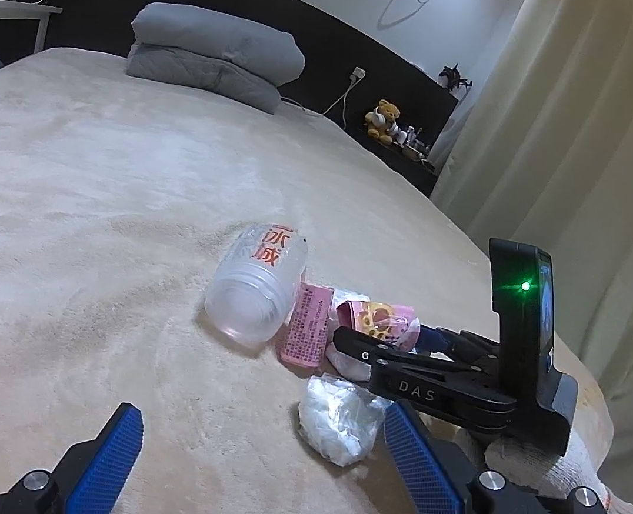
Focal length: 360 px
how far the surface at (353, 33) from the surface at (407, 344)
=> Roughly 198.6 cm.
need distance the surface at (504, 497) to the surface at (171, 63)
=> ~143.4 cm
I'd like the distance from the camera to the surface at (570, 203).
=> 131.5 cm or so.
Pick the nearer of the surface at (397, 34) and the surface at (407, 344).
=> Pretty sure it's the surface at (407, 344).
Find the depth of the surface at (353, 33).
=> It's about 175.1 cm away.
